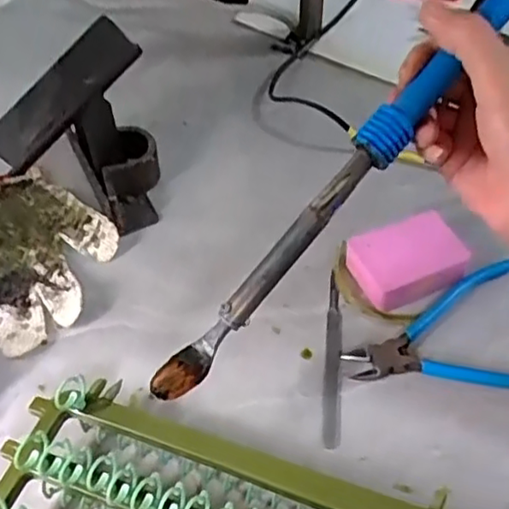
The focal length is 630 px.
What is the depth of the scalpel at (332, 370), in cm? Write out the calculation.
Endpoints: (332, 270), (332, 449)
True size: about 12.3 cm
Apparent size = 449 - 270 = 179 px
Distance from the camera = focal length * true size / apparent size = 630 * 12.3 / 179 = 43.3 cm
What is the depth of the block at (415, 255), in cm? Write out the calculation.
Endpoints: (354, 280), (461, 240)
True size: about 8.3 cm
Apparent size = sqrt((461 - 354)^2 + (280 - 240)^2) = 114 px
Distance from the camera = focal length * true size / apparent size = 630 * 8.3 / 114 = 45.9 cm
